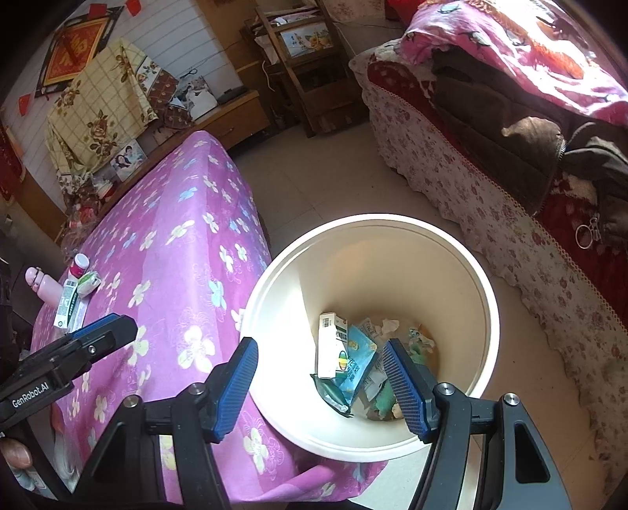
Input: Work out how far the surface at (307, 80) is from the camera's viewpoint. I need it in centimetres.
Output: around 104.6 cm
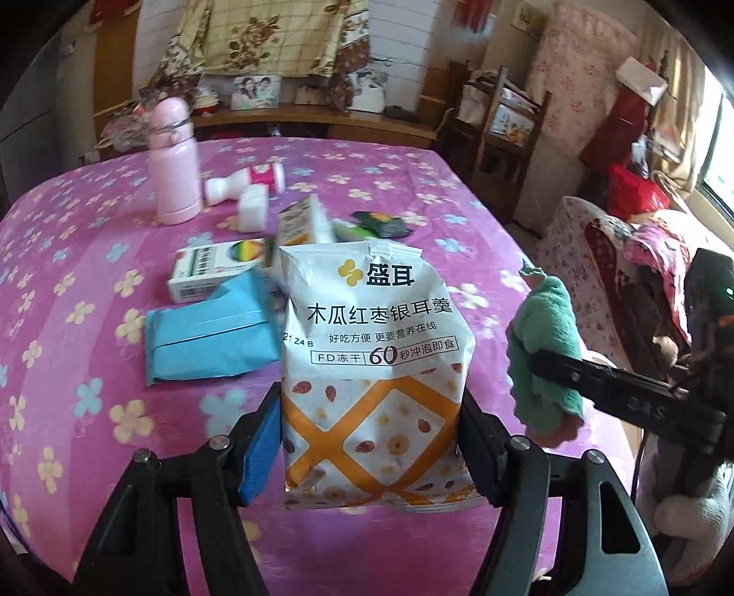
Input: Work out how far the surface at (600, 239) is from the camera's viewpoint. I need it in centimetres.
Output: around 61.1 cm
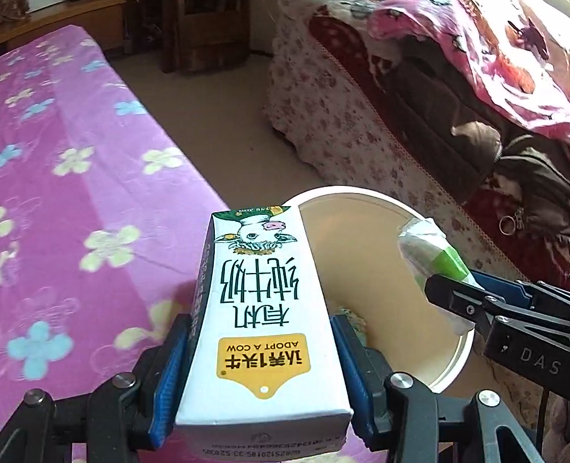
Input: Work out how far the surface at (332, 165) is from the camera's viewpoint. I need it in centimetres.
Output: around 84.8 cm
